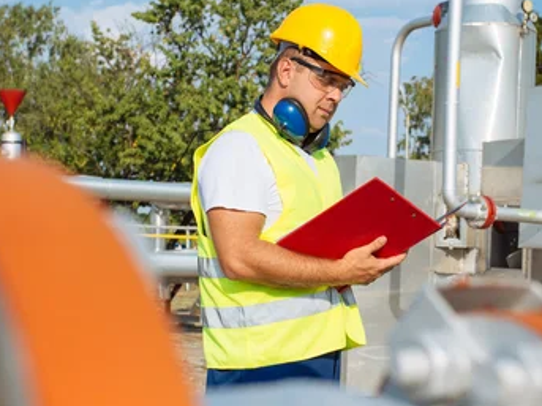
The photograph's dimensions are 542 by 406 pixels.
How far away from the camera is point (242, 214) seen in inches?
109

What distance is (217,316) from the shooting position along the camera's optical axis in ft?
9.50

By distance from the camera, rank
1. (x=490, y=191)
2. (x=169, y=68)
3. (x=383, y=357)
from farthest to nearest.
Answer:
(x=169, y=68)
(x=490, y=191)
(x=383, y=357)

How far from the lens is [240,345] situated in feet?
9.21

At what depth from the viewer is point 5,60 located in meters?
30.2

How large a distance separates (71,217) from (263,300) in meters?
2.31

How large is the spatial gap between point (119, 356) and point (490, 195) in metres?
6.56

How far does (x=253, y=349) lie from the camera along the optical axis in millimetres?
2786

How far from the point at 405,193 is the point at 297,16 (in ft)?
9.87

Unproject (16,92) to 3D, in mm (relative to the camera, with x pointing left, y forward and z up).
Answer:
(1253, 5023, 545)

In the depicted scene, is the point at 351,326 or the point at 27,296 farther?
the point at 351,326

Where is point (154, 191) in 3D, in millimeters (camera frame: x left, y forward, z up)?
(621, 5417, 59)

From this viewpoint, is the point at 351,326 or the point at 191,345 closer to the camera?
the point at 351,326

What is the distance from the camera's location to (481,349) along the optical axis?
2.85ft

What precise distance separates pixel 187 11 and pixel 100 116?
11.2ft

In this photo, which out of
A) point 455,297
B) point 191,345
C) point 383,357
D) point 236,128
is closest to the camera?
point 455,297

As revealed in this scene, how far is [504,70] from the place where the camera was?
23.9 feet

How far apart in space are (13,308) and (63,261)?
4cm

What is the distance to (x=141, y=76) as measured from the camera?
24793 mm

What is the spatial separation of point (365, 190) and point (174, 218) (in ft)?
59.4

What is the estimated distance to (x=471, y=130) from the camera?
23.8ft

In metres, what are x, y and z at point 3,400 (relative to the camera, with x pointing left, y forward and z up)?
(0.13, 0.51, -0.10)
